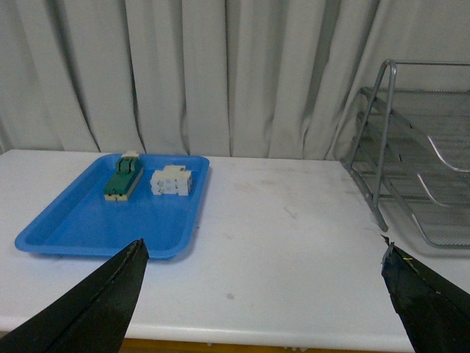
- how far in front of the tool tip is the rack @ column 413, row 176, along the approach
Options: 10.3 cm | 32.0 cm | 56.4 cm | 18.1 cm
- 32.0 cm
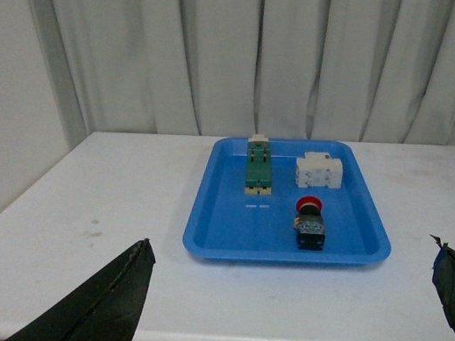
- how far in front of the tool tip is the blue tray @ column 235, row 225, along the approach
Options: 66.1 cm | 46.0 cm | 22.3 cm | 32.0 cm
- 32.0 cm
